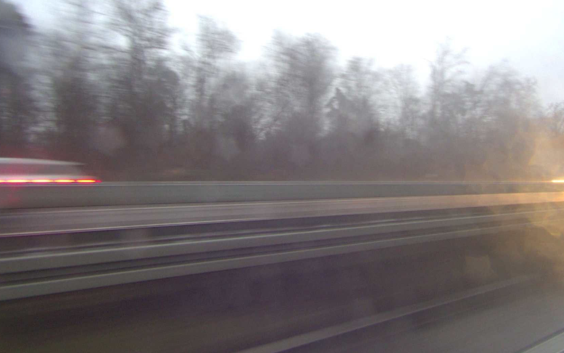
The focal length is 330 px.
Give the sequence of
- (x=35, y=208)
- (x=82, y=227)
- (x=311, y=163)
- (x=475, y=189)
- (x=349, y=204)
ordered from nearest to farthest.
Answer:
(x=35, y=208)
(x=82, y=227)
(x=349, y=204)
(x=475, y=189)
(x=311, y=163)

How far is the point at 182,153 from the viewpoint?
32449 mm

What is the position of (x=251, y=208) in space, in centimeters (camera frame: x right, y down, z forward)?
(-33, 34, 369)

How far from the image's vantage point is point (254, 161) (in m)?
31.2

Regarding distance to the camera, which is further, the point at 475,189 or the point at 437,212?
the point at 437,212

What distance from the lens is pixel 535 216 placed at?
251 inches

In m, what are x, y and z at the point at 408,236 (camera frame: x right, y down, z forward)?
(1.74, 0.79, 4.55)

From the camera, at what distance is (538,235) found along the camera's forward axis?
252 inches

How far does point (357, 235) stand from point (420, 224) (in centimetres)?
110

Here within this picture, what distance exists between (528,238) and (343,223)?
12.6ft

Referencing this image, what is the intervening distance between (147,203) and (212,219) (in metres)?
0.86

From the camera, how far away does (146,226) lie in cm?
369

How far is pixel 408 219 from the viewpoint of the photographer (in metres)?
5.13

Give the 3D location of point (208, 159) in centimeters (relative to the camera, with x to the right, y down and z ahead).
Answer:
(-656, -142, 2997)

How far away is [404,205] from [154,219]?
12.2 ft

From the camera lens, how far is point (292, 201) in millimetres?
4052

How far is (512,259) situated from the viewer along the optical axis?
490 cm

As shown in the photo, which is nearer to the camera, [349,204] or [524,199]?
[349,204]

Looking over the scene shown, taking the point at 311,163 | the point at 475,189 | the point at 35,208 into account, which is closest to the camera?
the point at 35,208

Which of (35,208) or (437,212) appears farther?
(437,212)

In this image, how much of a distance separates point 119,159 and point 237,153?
21745 mm

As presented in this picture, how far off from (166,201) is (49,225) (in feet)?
3.13

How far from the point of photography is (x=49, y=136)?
862cm
